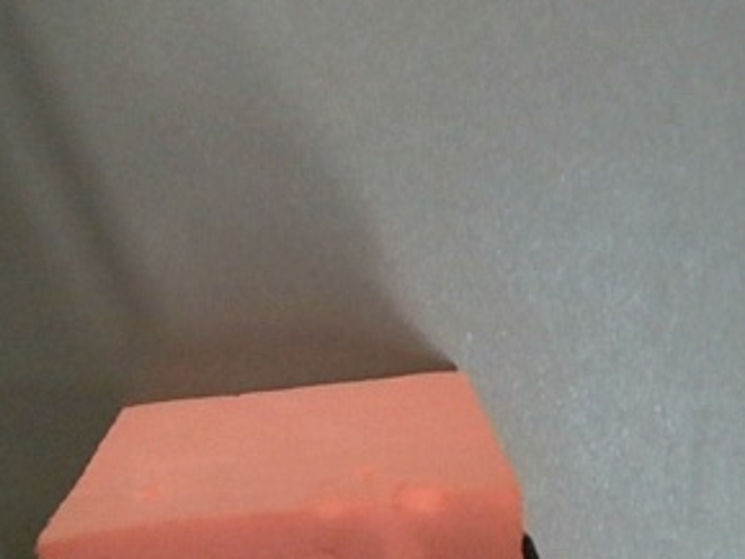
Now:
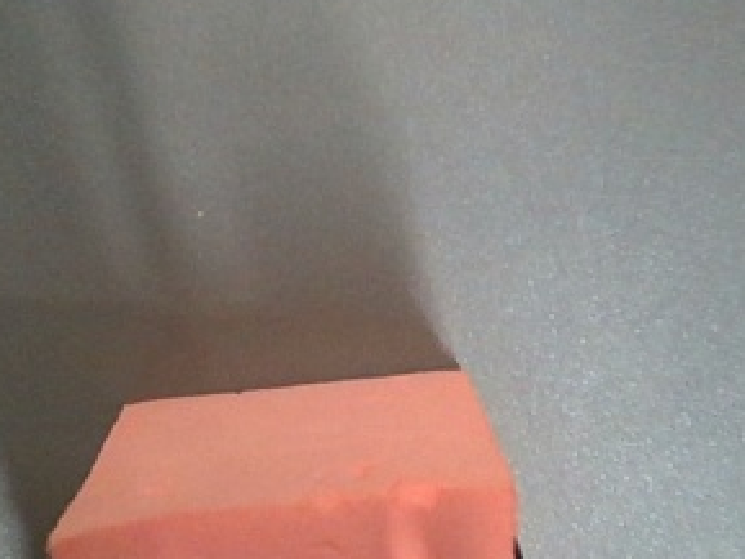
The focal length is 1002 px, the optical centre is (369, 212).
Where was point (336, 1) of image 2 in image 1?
[8, 139]
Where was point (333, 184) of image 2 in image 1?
[44, 321]
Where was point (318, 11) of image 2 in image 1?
out of view
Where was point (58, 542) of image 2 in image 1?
moved
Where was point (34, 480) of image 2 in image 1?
out of view
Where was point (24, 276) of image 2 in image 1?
out of view
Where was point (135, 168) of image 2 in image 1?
out of view
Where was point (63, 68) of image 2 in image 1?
out of view
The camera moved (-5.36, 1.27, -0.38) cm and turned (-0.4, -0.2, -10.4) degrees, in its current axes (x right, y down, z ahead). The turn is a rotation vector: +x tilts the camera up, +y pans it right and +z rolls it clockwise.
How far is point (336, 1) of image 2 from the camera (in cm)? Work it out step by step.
In image 1: (8, 139)
Lens distortion: small
With the camera's turn undone = (8, 139) rotated by (0.4, 0.2, 10.4) degrees = (31, 68)
Parallax in x = 31 − 336 = -305 px
Pixels from centre = 31 − 369 = -338 px
Depth = (focal length × move right − pixels from centre × move ahead) / parallax = (1002 × (-5.36) − (-338) × (-0.38)) / (-305) = (-5370.72 − 128.44) / (-305) = -5499.16 / (-305) = 18.0 cm
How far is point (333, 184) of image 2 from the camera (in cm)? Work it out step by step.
In image 1: (44, 321)
Lens distortion: small
With the camera's turn undone = (44, 321) rotated by (0.4, 0.2, 10.4) degrees = (34, 254)
Parallax in x = 34 − 333 = -299 px
Pixels from centre = 34 − 369 = -335 px
Depth = (focal length × move right − pixels from centre × move ahead) / parallax = (1002 × (-5.36) − (-335) × (-0.38)) / (-299) = (-5370.72 − 127.3) / (-299) = -5498.02 / (-299) = 18.4 cm
